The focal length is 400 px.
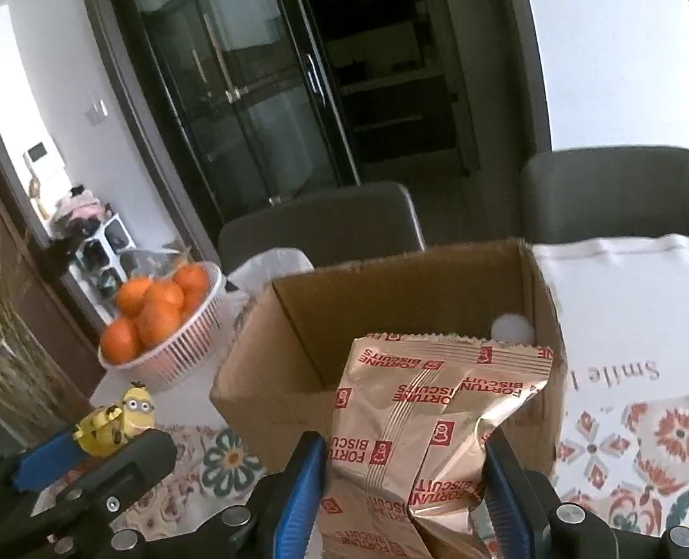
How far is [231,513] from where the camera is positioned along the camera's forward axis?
7.3cm

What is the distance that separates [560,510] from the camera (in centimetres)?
6.2

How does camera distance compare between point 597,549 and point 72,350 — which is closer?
point 597,549

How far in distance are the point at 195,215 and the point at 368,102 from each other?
1855mm

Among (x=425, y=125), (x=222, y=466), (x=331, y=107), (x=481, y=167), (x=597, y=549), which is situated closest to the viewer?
(x=597, y=549)

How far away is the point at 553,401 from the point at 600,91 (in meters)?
1.285

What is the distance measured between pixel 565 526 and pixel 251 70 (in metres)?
1.608

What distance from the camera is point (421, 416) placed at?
0.097 meters

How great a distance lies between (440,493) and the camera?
0.271 ft

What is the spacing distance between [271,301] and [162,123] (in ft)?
5.049

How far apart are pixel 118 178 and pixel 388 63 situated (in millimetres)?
2215

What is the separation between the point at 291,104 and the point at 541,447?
1466 mm

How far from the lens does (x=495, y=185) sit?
5.008 ft

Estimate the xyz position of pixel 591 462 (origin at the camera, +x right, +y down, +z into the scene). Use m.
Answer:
(0.205, 0.150, 0.257)

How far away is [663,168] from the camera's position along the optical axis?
19.12 inches

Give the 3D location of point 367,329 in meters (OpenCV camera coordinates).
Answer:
(0.022, 0.047, 0.371)

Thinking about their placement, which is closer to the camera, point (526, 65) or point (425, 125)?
point (526, 65)

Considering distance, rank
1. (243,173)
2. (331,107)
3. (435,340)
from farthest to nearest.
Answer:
1. (243,173)
2. (331,107)
3. (435,340)

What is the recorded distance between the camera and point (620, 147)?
0.516m

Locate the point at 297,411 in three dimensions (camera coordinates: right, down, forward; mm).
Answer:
(-31, 81, 234)

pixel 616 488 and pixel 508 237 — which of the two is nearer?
pixel 616 488

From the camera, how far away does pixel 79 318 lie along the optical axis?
174.8 centimetres

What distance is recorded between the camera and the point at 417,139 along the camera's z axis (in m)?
3.019
